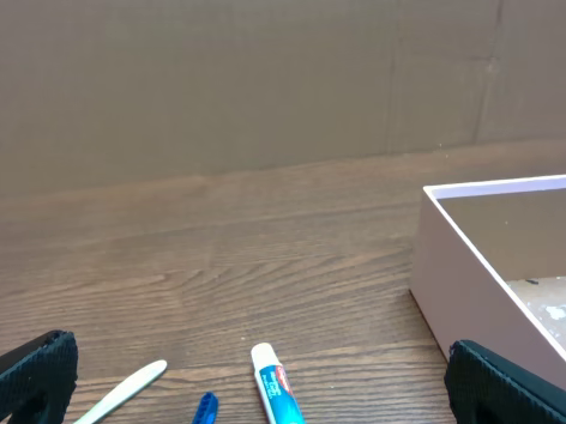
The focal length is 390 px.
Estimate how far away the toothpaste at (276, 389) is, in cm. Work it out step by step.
True size ≈ 1.9 cm
Endpoints: (261, 396), (289, 385)
Size in the image = √((289 - 261)² + (396 - 385)²) = 30 px
Distance from the camera = focal length · true size / size in the image = 390 · 1.9 / 30 = 24.7 cm
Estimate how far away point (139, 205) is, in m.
0.55
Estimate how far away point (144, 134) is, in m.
0.57
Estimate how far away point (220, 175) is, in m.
0.60
